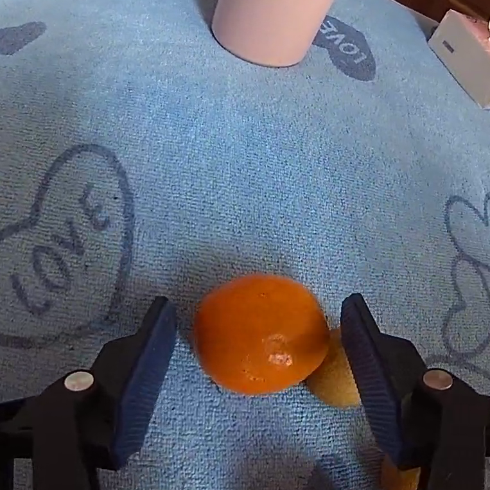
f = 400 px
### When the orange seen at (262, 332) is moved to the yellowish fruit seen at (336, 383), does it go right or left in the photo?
right

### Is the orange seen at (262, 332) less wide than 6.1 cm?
yes

